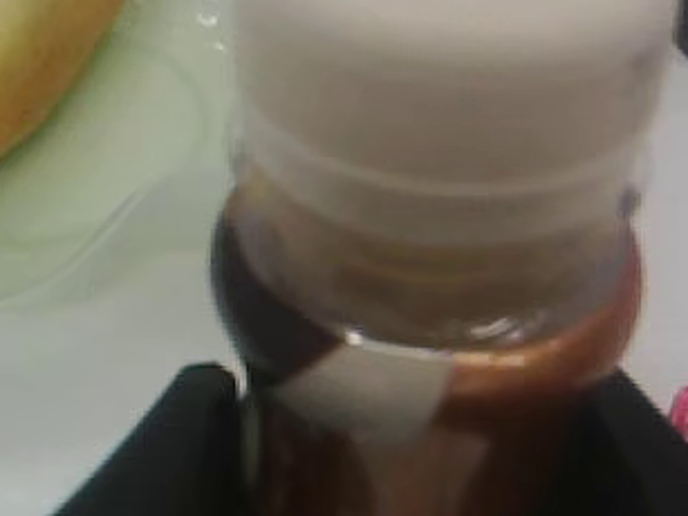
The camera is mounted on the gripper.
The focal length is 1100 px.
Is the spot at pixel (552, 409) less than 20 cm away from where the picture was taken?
Yes
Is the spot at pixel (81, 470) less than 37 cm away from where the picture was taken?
Yes
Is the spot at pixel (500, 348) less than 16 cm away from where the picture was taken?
Yes
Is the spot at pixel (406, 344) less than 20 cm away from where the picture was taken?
Yes
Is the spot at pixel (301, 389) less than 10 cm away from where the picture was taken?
Yes
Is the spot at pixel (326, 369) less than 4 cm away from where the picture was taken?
No
